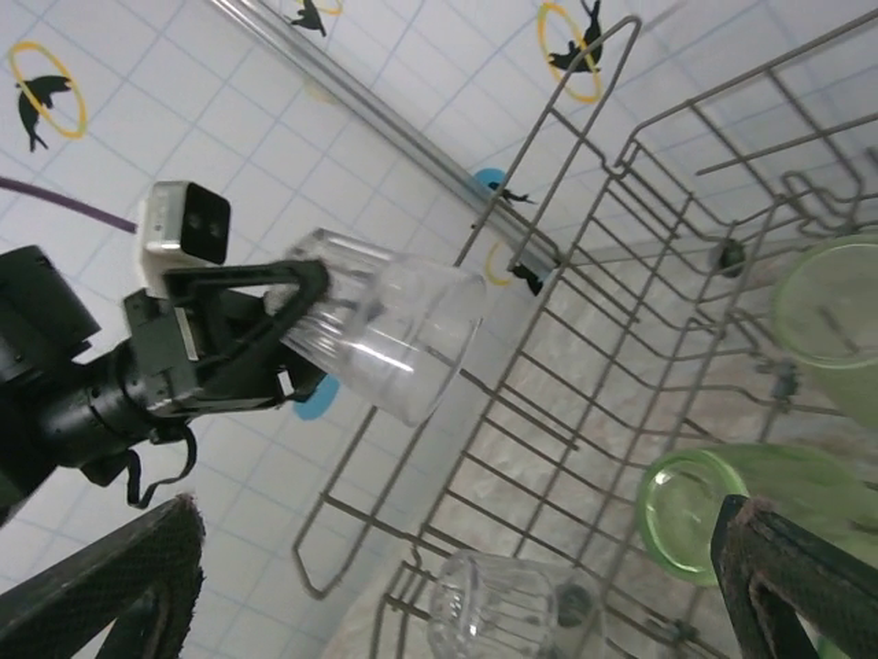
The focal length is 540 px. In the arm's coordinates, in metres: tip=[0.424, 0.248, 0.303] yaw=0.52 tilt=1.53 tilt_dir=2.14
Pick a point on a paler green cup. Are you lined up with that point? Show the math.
Paler green cup: pixel (810, 486)
Going straight down, the gripper lands: below the picture
Gap right in the picture ≈ 0.022 m
Gap up in the picture ≈ 0.122 m
Picture right, in the arm's axes = (cos(yaw), sin(yaw)) = (cos(0.52), sin(0.52)) = (0.868, 0.497)
Picture up, in the arm's axes = (-sin(yaw), cos(yaw)) = (-0.497, 0.868)
Move = gap right × picture right + gap up × picture up = 0.022 × (0.868, 0.497) + 0.122 × (-0.497, 0.868) = (-0.042, 0.117) m
New position = tip + move = (0.424, 0.248) + (-0.042, 0.117) = (0.382, 0.365) m
Length of the move = √((-0.042)² + 0.117²) = 0.124 m
Lined up (within 0.02 m)? 0.124 ≥ 0.02, so no
